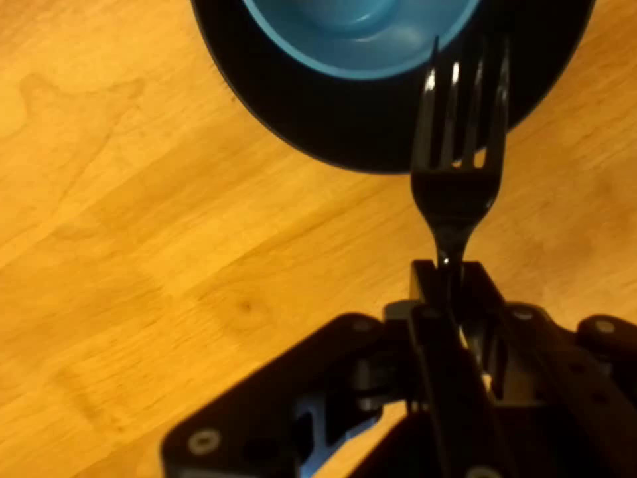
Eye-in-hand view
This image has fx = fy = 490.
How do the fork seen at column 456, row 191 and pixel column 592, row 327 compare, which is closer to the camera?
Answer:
pixel column 592, row 327
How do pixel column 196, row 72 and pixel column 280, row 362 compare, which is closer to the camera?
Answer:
pixel column 280, row 362
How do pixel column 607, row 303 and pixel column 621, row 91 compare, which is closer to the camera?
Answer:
pixel column 621, row 91
